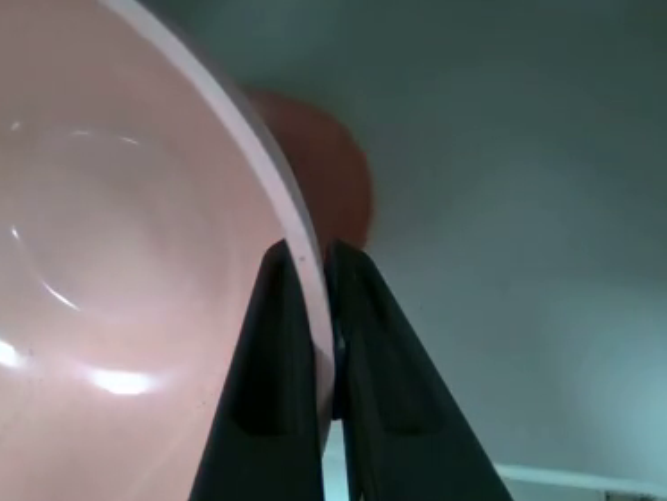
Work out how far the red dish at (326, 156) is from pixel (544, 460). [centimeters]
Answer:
16.6
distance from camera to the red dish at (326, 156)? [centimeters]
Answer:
29.0
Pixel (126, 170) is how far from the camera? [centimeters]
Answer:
15.0
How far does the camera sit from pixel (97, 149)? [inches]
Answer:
5.8
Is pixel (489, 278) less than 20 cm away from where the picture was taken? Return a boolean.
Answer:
false
